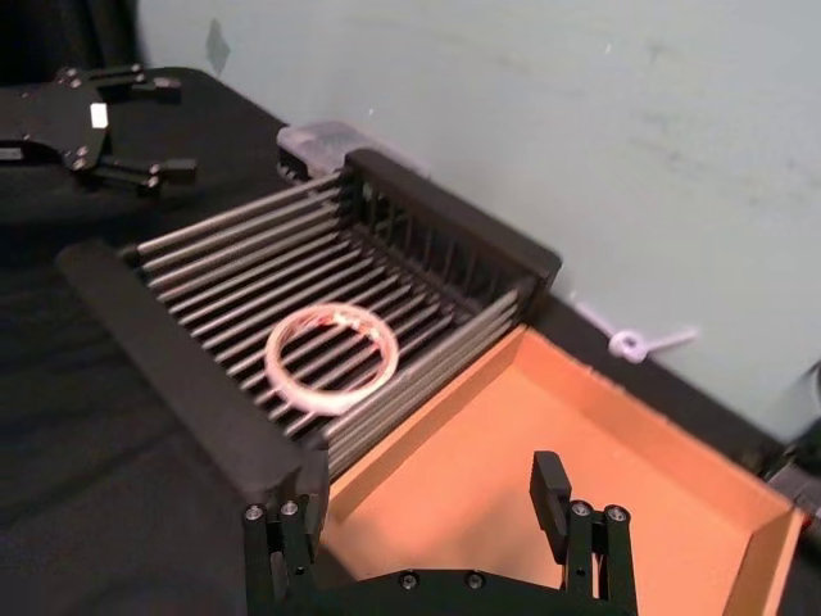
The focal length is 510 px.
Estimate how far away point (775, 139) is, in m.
0.301
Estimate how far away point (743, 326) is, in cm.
36.1
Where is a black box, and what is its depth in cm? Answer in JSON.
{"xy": [167, 372], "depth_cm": 25.3}
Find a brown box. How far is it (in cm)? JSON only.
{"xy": [450, 474], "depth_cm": 32.3}
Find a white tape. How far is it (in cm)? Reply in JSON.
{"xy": [385, 365], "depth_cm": 36.2}
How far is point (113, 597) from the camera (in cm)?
25.1
